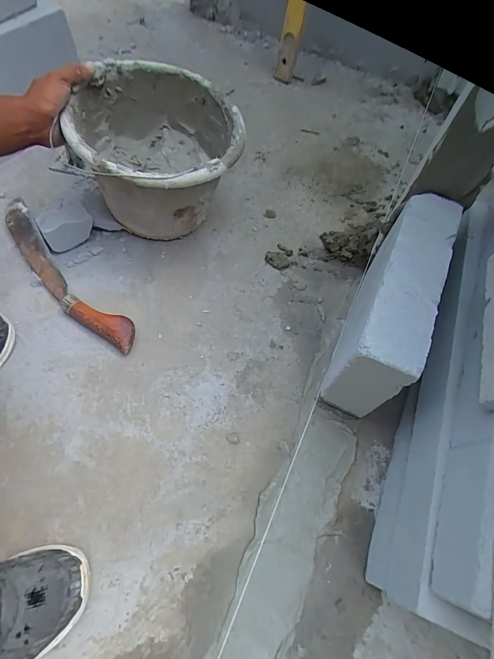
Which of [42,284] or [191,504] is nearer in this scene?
[191,504]

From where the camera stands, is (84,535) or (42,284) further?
(42,284)

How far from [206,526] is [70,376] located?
306 mm

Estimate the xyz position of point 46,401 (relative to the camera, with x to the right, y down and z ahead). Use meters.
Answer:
(-0.306, 0.110, 0.524)

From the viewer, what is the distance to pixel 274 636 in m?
0.418

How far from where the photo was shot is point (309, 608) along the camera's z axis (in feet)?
1.443

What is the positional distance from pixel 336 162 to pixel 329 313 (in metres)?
0.420

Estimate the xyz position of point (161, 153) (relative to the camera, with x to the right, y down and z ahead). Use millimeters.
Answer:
(-160, -328, 642)

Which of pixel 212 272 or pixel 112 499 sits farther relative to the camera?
pixel 212 272

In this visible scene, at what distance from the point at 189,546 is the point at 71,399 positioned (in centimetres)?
27.5

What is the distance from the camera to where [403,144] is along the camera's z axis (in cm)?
85.3

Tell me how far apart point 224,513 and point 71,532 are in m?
0.203

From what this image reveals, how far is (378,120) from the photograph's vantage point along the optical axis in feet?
2.909

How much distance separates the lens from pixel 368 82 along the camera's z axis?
3.088ft

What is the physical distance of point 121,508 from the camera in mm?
473

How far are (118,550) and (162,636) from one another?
0.109m

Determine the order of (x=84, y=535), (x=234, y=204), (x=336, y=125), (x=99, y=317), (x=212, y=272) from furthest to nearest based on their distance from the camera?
(x=336, y=125), (x=234, y=204), (x=212, y=272), (x=99, y=317), (x=84, y=535)

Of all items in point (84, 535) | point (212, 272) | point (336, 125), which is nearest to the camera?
point (84, 535)

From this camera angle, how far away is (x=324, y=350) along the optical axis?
594mm

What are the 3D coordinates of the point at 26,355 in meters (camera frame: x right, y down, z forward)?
(-0.358, 0.043, 0.560)

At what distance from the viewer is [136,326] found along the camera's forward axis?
23.44 inches

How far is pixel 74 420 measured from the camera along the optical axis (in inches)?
20.38

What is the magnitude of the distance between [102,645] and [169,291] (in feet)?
1.630
